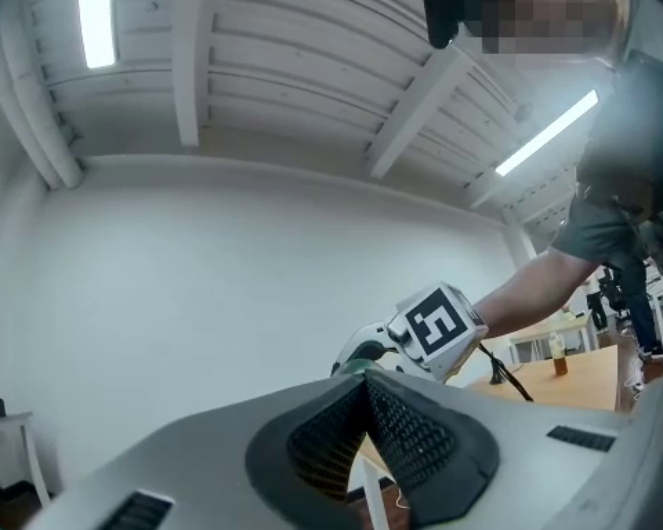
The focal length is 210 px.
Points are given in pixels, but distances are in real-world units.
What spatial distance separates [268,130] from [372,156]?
85.2 cm

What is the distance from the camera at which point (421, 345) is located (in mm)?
205

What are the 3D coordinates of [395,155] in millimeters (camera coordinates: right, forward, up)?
(477, 1447, 861)

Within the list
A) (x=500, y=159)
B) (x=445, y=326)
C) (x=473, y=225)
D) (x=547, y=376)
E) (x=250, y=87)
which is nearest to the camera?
(x=445, y=326)

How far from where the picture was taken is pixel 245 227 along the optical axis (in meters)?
1.368

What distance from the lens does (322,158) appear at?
154.9 centimetres

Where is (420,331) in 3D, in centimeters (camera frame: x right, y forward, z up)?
(9.7, 21.0, -7.5)

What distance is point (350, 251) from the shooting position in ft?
4.947

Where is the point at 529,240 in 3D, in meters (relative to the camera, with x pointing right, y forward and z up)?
(3.057, 2.355, 0.380)

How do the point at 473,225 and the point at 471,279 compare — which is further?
the point at 473,225

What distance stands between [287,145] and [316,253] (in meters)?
0.868

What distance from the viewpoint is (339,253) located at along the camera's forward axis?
1480 mm

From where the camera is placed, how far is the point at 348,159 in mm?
1643

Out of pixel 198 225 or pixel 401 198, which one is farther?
pixel 401 198

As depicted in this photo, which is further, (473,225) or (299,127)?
(473,225)

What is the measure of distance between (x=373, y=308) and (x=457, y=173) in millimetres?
1800

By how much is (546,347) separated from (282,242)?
115.28 inches

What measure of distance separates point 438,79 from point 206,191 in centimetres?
167.3

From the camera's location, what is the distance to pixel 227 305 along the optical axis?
1.174 metres

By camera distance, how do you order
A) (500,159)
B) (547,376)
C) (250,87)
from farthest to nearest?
(500,159)
(250,87)
(547,376)

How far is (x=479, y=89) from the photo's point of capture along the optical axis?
3.357 feet

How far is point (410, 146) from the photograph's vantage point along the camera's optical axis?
1.623 m

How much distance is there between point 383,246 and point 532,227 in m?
3.746
